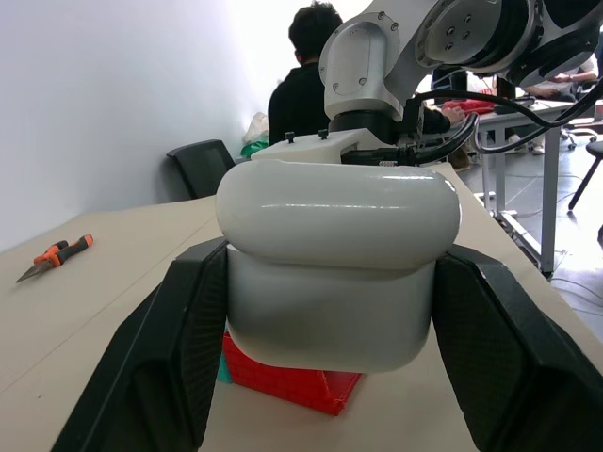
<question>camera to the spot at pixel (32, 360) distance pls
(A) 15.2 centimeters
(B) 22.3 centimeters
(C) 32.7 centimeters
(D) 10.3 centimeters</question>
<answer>C</answer>
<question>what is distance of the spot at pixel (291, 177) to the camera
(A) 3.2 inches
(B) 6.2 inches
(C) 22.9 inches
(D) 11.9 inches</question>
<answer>A</answer>
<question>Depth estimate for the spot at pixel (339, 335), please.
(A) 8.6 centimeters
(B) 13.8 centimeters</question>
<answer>A</answer>
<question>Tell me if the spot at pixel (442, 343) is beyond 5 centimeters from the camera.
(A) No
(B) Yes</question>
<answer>B</answer>
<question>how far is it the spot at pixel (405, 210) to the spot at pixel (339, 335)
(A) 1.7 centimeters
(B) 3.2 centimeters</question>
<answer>B</answer>
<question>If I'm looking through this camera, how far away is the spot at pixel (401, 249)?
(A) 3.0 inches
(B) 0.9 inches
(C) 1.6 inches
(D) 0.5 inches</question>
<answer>A</answer>
